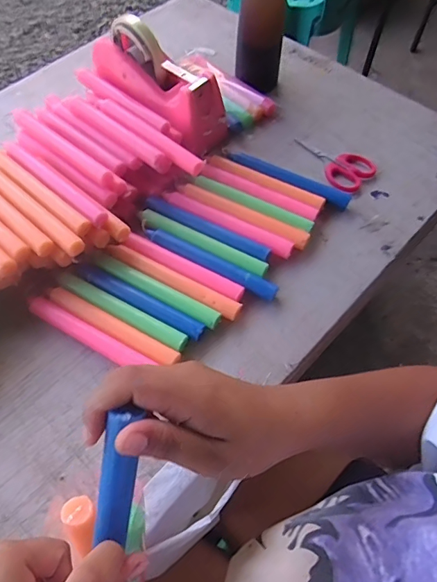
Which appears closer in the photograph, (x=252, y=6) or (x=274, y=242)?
(x=274, y=242)

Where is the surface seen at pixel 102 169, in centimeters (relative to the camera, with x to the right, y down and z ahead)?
(-12.6, -13.1, 47.5)

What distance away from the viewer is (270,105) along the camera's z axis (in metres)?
0.598

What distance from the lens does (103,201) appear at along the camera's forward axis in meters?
0.483

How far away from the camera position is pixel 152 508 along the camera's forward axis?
1.200 feet

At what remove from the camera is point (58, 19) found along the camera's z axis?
1.887 metres

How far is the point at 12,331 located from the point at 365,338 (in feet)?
3.335

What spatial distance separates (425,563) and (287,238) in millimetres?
329

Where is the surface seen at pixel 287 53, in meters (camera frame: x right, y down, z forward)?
(0.106, -0.364, 0.683)

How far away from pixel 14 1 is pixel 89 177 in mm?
2064

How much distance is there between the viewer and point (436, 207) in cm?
54.6

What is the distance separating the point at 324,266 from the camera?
19.51 inches

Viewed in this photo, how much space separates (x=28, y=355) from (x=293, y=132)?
0.434 meters

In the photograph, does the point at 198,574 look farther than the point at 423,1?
No

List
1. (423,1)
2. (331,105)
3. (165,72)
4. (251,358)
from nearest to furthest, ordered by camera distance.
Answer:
(251,358), (165,72), (331,105), (423,1)

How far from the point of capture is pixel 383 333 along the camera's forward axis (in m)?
1.260

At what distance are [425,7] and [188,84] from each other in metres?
1.629

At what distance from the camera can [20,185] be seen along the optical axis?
46.6 cm

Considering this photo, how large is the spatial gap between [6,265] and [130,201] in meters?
0.162

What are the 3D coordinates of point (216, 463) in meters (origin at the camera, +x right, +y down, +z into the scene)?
(-0.001, 0.092, 0.231)

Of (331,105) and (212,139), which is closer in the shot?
(212,139)

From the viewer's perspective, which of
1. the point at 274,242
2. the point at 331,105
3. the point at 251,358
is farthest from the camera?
the point at 331,105

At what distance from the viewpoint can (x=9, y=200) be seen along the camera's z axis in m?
0.457
